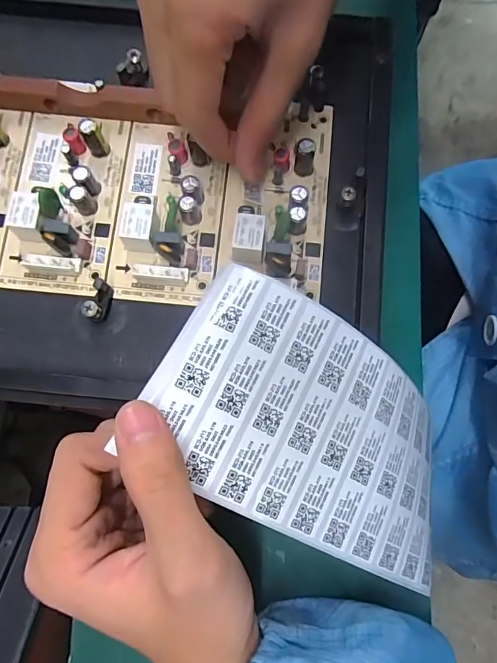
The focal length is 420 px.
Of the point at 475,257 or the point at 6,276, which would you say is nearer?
the point at 6,276

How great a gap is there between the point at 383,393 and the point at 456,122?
1155 millimetres

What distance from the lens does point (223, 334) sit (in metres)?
0.18

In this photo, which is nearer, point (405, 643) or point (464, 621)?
point (405, 643)

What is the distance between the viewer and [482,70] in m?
1.15

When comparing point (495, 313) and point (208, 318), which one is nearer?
point (208, 318)

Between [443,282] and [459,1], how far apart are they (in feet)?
3.91

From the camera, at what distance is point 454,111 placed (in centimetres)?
111.3

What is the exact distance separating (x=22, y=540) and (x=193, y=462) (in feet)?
0.36

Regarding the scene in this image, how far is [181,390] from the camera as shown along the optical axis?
16.6 centimetres

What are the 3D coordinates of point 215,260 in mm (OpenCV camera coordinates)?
(-17, -36, 228)

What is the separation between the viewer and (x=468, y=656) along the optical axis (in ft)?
2.61

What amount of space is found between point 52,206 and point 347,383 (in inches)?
6.71

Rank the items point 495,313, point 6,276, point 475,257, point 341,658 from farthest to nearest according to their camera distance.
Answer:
point 475,257
point 495,313
point 6,276
point 341,658

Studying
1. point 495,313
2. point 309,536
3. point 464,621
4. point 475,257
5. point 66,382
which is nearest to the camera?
point 309,536

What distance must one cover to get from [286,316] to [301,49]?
4.39 inches

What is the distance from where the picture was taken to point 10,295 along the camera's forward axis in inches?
8.81

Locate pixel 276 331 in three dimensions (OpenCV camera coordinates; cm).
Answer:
(1.2, 0.1, 18.1)

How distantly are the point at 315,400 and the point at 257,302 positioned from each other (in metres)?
0.05

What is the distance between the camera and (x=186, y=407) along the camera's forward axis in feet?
0.54

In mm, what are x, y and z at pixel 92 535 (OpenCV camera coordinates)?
(-58, 76, 152)

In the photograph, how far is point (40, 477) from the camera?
0.743 ft

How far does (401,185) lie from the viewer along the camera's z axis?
10.67 inches
